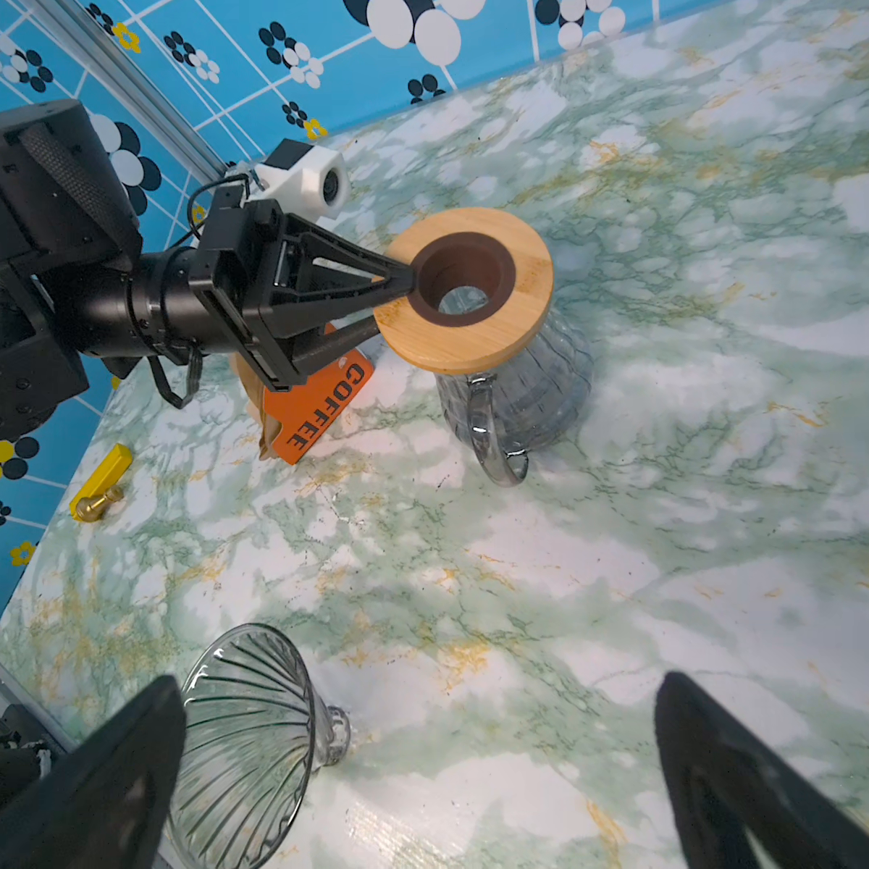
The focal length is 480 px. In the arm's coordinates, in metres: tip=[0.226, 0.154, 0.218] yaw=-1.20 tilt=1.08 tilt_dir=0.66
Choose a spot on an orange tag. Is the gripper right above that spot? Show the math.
Orange tag: pixel (308, 408)
Going straight down, the gripper lands at: (598, 717)
Offset right in the picture ≈ -0.187 m
Offset up in the picture ≈ 0.214 m
Picture right, in the arm's axes = (cos(yaw), sin(yaw)) = (cos(-1.20), sin(-1.20)) = (0.362, -0.932)
Picture up, in the arm's axes = (-sin(yaw), cos(yaw)) = (0.932, 0.362)
Move = offset right × picture right + offset up × picture up = -0.187 × (0.362, -0.932) + 0.214 × (0.932, 0.362) = (0.132, 0.252) m
Goal = tip + move = (0.226, 0.154) + (0.132, 0.252) = (0.358, 0.406) m
Length of the move = √(0.132² + 0.252²) = 0.284 m
Lined up (within 0.02 m)? 0.284 ≥ 0.02, so no
